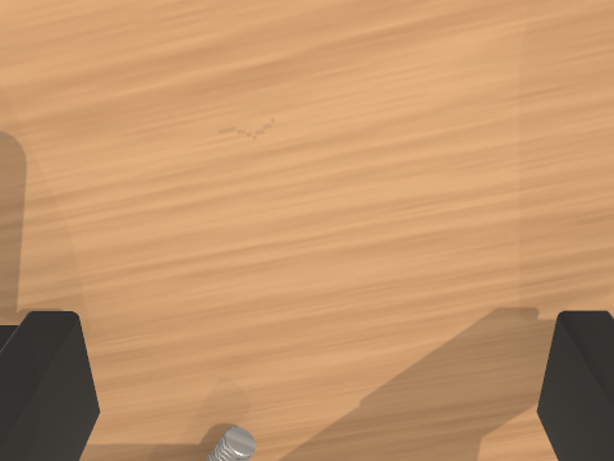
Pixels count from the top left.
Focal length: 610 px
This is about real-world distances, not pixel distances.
Please determine how far apart the spot at x=536, y=446 and the spot at x=541, y=147 are. Tell me briefly. -> My estimate is 5.8 cm.
So is the spot at x=152, y=332 further from the camera than 7 cm, would you say? (Y/N) -> Y
In the actual world, the spot at x=202, y=299 is how far from the spot at x=152, y=332? Tell me briefly. -> 1.1 cm
In this photo, does the spot at x=202, y=299 lie less than 20 cm from the point the shot was taken from? (Y/N) -> Y
What depth would a depth sensor at the camera report for the spot at x=536, y=446? Tell me briefly. -> I'd estimate 11.0 cm.
What's the depth to the spot at x=514, y=183? Tell me briefly. -> That's 8.5 cm.
How far are the spot at x=320, y=90 and the spot at x=101, y=260 from each other? Tell me briefly. -> 4.1 cm
Tell me the distance from the viewpoint to the spot at x=320, y=90. Tell me briefly. -> The camera is 7.9 cm from the spot at x=320, y=90.
